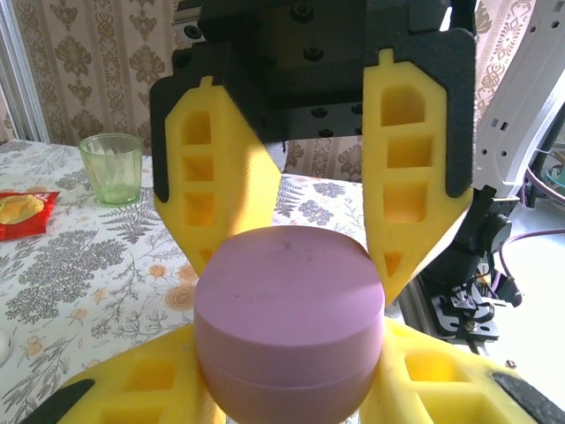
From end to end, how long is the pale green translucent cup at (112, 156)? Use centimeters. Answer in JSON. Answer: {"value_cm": 11.0}
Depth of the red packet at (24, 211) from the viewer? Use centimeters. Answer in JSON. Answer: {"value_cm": 45.6}
